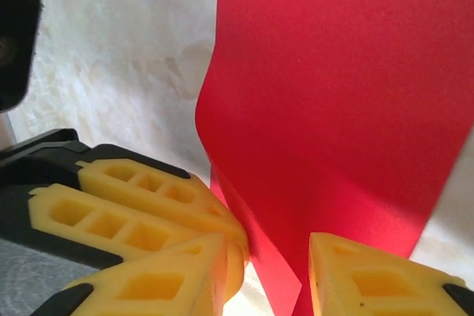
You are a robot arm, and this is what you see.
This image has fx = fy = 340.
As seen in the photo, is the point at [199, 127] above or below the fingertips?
In the photo, the point at [199, 127] is above the fingertips.

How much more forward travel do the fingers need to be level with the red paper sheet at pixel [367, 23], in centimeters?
The approach-axis offset between the TCP and the red paper sheet at pixel [367, 23] is 2.3 centimeters.

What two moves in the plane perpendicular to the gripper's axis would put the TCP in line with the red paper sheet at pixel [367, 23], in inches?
The in-plane displacement from the gripper axis to the red paper sheet at pixel [367, 23] amounts to 1.0 inches to the right and 2.2 inches up.

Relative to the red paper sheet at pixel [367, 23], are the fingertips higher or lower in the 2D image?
In the 2D image, the fingertips appear lower than the red paper sheet at pixel [367, 23].

